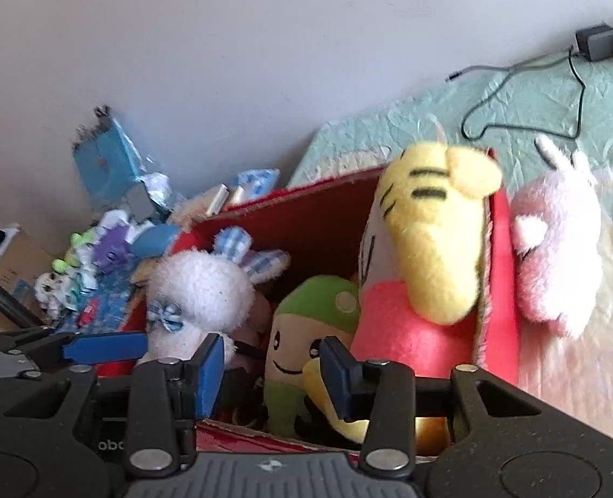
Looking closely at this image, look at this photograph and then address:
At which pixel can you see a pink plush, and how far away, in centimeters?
(553, 246), 23.4 centimeters

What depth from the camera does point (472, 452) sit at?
58 mm

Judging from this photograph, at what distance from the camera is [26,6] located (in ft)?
2.212

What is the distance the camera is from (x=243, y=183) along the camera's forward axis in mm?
777

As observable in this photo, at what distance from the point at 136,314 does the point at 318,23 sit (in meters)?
0.540

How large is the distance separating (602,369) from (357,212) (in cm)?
22.3

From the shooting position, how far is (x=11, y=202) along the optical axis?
1.424 meters

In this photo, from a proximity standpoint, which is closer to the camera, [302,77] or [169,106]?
[302,77]

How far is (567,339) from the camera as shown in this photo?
0.247 meters

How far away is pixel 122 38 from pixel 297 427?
0.822 meters

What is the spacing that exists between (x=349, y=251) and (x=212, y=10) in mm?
556

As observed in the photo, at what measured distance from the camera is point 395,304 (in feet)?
0.627

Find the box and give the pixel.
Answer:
[502, 284]

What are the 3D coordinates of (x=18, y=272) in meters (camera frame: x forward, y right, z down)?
(1.045, -0.915, 0.079)

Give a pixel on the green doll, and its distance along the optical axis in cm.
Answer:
(299, 343), 26.6 cm

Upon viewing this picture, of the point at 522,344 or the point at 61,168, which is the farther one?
the point at 61,168

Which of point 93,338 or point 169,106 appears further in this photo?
point 169,106

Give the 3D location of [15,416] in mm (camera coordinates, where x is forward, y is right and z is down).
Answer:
(58, -56, 33)

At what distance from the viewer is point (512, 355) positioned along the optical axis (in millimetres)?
226

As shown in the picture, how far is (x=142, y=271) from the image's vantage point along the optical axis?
0.684 meters

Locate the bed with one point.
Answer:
(596, 370)
